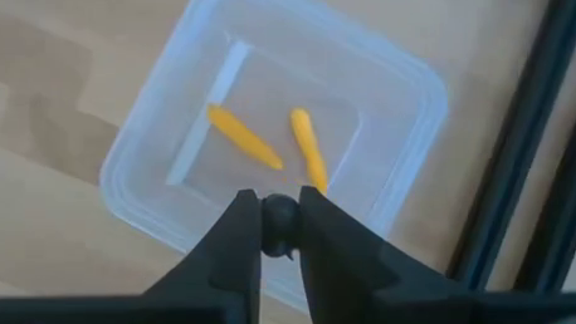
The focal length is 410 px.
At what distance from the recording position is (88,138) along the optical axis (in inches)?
11.62

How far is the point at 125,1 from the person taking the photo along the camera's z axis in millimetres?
294

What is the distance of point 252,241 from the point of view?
0.238ft

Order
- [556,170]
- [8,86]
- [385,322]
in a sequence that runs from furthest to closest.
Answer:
1. [556,170]
2. [8,86]
3. [385,322]

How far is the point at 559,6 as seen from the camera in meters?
0.322

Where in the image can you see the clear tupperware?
[160, 156]

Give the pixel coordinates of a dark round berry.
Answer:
(281, 226)

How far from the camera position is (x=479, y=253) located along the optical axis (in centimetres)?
31.7

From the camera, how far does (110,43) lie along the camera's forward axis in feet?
0.965

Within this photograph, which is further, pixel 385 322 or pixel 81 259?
pixel 81 259

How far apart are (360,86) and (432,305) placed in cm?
29.0

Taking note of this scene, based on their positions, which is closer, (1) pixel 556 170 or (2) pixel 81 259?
(2) pixel 81 259

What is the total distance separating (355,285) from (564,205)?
315 millimetres

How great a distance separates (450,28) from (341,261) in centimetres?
30.7

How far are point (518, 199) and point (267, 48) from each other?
0.712ft

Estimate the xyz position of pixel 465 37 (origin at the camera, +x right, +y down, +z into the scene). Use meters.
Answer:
(0.137, -0.097, 0.326)

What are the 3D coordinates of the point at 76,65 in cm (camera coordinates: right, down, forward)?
(-16.1, -7.3, 29.1)

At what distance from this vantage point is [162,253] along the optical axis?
306 millimetres

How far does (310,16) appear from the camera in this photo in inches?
12.11
